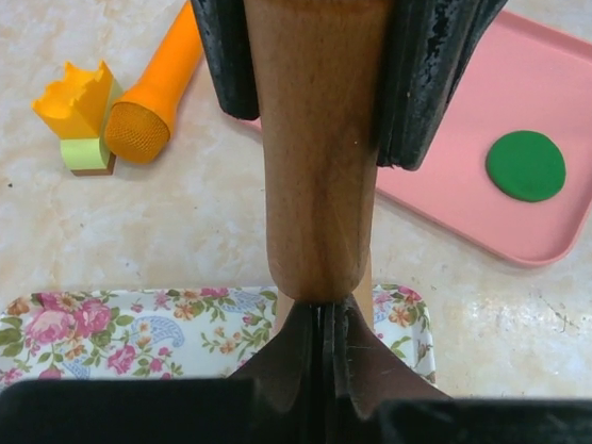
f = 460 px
<question>The wooden handle @ (315, 26) closer than 15cm to the fingertips?</question>
<answer>yes</answer>
<question>how far ahead along the gripper direction is the glossy floral tray @ (121, 333)</question>
<answer>approx. 7.8cm</answer>
<question>Left/right offset of the glossy floral tray @ (121, 333) with respect to the end effector?</question>
<answer>left 14.5cm</answer>
